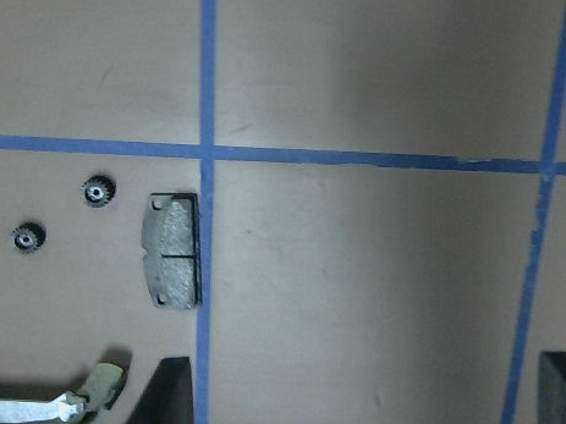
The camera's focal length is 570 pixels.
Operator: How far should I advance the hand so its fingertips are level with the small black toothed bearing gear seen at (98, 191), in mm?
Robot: 242 mm
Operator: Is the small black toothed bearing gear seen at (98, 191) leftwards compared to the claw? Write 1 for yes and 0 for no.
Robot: 1
